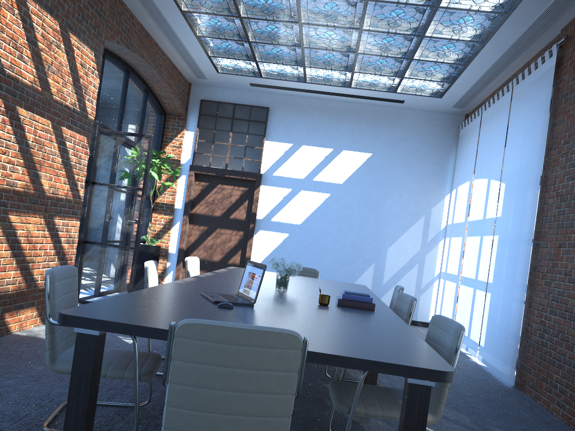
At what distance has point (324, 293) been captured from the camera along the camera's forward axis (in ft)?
15.7

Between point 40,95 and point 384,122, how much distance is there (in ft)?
20.4

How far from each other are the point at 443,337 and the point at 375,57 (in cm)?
517

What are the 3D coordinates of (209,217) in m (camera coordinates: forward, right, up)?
(9.59, -1.51, 0.34)

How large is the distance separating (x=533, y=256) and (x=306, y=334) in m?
3.94

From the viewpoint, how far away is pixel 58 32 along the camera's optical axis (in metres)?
4.97

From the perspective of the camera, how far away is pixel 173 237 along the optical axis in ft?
31.4

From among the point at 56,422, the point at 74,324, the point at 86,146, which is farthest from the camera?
the point at 86,146

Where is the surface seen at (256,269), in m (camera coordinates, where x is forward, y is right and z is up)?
(3.39, -0.21, -0.23)

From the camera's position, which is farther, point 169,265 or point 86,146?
point 169,265

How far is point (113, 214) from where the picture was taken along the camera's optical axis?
22.9 feet

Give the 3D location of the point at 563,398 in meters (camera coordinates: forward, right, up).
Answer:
(4.45, 2.47, -1.46)

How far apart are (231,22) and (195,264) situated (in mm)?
3245

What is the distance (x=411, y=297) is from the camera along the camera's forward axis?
4350mm

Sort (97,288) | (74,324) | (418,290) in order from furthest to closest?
(418,290) > (97,288) > (74,324)

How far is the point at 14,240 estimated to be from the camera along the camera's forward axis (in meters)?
4.71

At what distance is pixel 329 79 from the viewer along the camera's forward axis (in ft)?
27.3

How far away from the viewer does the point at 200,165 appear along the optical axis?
9.51 meters

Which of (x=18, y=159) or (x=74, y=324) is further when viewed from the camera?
(x=18, y=159)

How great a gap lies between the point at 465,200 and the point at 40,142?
6276 mm

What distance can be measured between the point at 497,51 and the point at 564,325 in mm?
3618

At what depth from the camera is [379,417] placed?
281 cm

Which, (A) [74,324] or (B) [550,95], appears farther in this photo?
(B) [550,95]
